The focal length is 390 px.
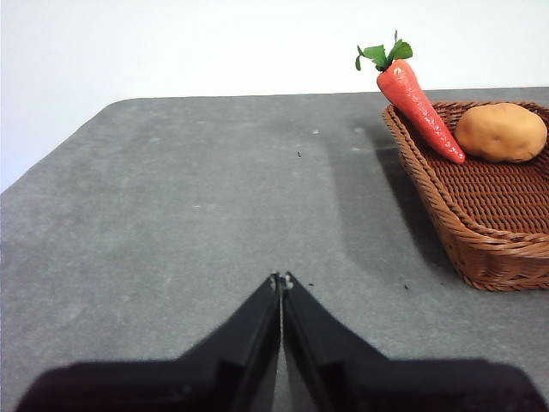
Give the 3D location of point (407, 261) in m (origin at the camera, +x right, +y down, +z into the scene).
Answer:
(0.105, 0.045, 0.323)

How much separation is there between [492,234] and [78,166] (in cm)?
45.6

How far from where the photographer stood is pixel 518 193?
385mm

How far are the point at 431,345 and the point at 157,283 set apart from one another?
0.667ft

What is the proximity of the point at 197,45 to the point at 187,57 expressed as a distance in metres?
0.03

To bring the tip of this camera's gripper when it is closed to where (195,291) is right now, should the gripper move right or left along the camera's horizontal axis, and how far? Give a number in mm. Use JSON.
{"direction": "left", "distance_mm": 66}

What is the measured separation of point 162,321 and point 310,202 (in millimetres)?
191

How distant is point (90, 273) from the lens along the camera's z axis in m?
0.32

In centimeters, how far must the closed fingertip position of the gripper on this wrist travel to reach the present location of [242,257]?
20.2

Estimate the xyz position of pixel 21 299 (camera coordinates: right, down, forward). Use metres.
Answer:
(-0.195, 0.070, 0.294)

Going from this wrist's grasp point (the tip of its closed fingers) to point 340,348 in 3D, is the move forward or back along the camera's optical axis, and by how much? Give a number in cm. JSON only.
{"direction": "back", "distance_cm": 5.1}

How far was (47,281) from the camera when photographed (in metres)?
0.31

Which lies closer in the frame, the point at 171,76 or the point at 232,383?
the point at 232,383

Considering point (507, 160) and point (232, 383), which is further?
point (507, 160)

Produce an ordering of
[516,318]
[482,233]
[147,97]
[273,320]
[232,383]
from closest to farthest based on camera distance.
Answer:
[232,383], [273,320], [482,233], [516,318], [147,97]

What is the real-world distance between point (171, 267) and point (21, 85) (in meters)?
0.61

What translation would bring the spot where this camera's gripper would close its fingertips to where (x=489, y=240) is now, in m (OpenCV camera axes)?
(0.129, -0.006, 0.110)

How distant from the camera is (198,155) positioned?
505mm

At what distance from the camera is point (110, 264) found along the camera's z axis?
325 millimetres

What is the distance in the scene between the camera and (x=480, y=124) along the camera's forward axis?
42.2 centimetres

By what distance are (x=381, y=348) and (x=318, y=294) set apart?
0.06 meters

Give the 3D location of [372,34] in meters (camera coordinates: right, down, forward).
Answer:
(0.160, -0.301, 0.684)

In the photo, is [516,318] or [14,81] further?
[14,81]

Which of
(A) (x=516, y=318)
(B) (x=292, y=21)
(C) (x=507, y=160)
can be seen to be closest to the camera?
(A) (x=516, y=318)

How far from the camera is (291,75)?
0.72m

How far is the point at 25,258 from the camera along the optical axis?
334 mm

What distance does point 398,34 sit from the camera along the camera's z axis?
685mm
